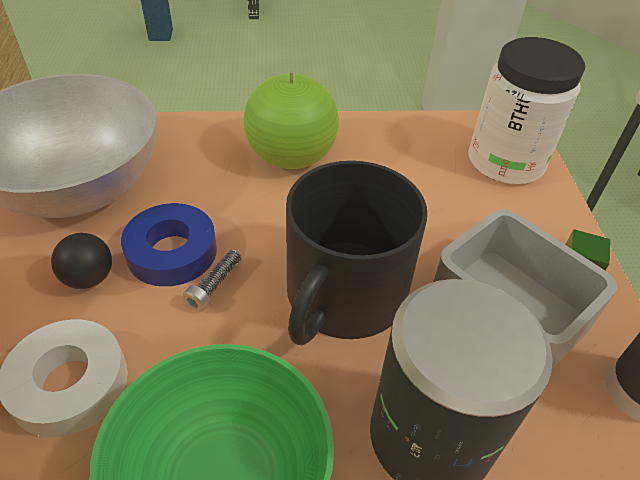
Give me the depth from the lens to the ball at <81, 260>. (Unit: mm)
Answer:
381
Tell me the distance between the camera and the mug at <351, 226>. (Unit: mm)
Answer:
428
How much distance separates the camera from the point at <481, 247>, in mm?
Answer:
424
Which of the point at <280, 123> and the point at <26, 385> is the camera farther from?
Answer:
point at <280, 123>
